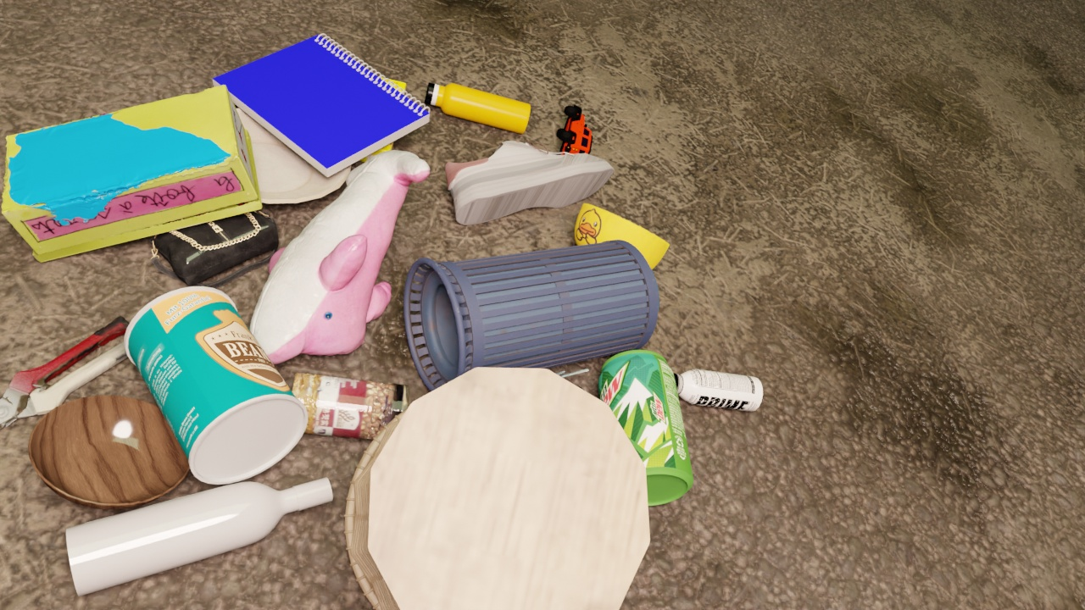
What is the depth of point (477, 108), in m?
1.063
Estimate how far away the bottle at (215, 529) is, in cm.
63.3
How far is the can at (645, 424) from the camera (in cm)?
80.3
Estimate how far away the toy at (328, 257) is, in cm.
80.2
